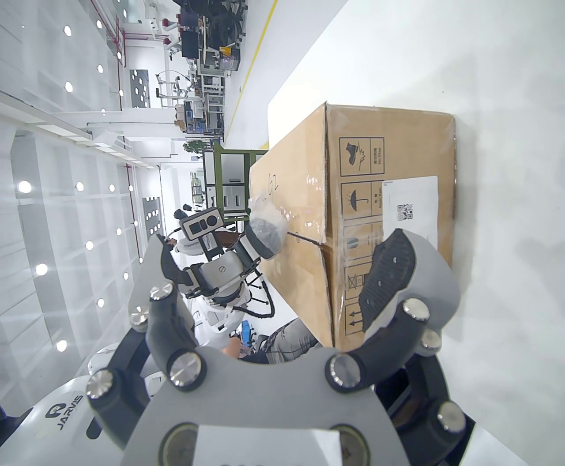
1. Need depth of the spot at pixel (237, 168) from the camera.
Close to 203.2 cm.
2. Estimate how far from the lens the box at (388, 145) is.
Its depth is about 19.0 cm.
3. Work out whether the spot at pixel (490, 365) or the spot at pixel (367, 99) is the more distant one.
It would be the spot at pixel (367, 99).
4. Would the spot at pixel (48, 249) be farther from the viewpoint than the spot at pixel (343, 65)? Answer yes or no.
Yes.
